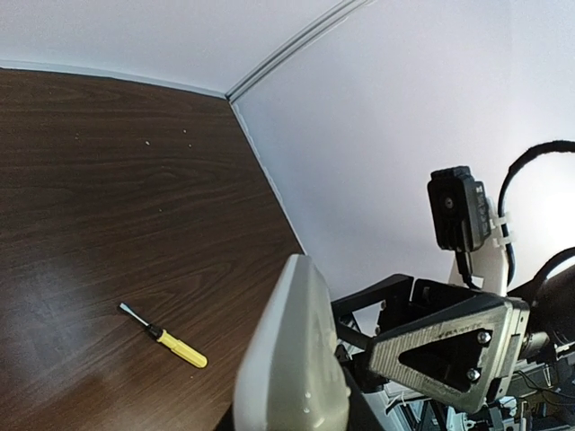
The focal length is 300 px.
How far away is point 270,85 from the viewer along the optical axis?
0.783m

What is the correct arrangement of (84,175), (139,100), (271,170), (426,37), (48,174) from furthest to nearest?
1. (271,170)
2. (426,37)
3. (139,100)
4. (84,175)
5. (48,174)

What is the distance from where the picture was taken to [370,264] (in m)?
0.746

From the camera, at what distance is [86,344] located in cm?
28.0

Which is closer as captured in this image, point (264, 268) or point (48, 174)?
point (48, 174)

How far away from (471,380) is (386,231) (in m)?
0.605

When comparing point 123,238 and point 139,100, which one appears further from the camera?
point 139,100

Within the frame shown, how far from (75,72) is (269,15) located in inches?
17.19

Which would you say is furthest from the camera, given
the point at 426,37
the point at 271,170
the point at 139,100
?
the point at 271,170

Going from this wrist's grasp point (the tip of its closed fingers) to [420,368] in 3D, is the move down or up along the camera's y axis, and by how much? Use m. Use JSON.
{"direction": "down", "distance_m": 0.021}

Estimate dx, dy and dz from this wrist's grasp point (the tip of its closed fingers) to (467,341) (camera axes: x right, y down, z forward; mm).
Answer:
(90, 9, 41)

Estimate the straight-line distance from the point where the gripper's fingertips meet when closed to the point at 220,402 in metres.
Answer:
0.380

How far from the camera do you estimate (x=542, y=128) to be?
1.652 feet

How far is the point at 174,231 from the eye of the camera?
1.536ft

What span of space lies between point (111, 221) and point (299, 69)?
0.610m

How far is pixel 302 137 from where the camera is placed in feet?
2.525

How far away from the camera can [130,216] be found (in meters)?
0.409

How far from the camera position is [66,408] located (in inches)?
8.77

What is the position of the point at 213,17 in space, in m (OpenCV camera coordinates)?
(-0.170, -0.428, 0.511)

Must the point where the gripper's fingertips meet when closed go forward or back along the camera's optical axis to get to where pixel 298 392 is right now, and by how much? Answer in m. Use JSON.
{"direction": "back", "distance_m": 0.026}

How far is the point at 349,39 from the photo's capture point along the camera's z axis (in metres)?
0.665

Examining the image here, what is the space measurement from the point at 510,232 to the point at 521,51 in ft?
2.113

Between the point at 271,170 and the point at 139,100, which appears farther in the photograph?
the point at 271,170

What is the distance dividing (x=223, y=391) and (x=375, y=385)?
307 mm

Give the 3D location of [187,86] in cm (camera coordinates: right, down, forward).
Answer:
(-26.7, -34.0, 66.2)

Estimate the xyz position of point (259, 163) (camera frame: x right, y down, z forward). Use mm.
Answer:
(-95, -158, 775)

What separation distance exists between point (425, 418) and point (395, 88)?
1.152 m
